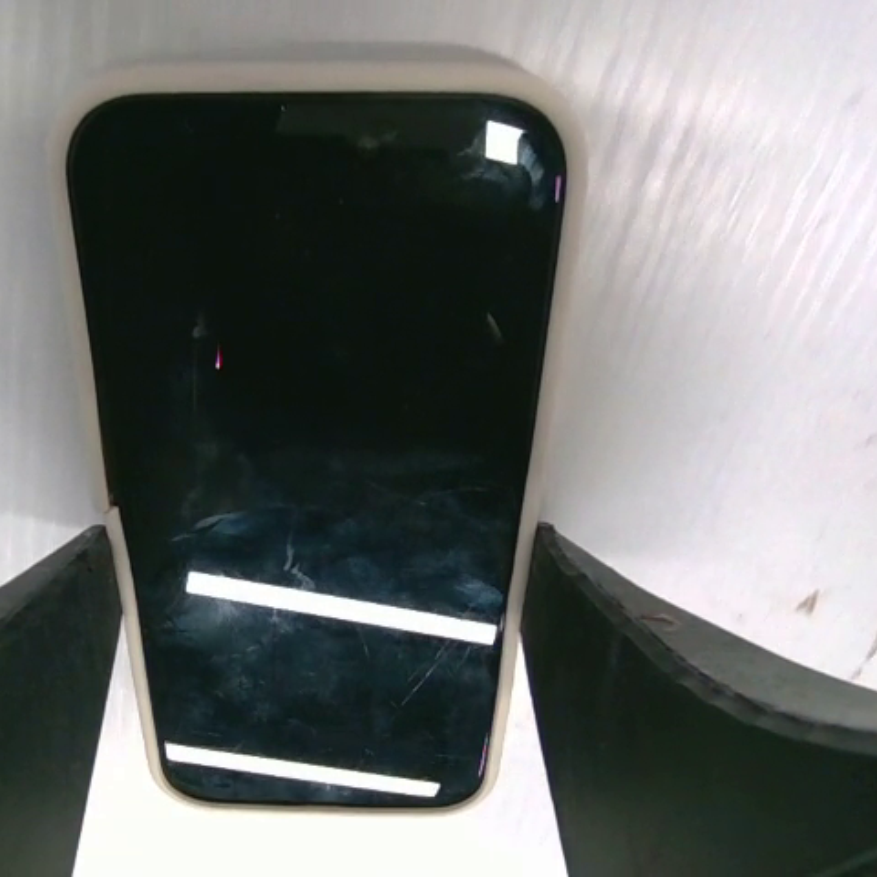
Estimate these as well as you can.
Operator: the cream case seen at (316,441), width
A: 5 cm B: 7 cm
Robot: B
